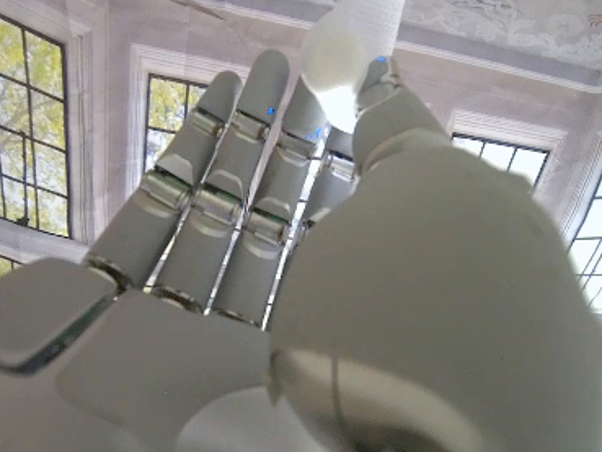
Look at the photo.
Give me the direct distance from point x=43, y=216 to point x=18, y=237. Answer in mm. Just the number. 65
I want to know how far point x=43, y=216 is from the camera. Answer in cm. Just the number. 54.0
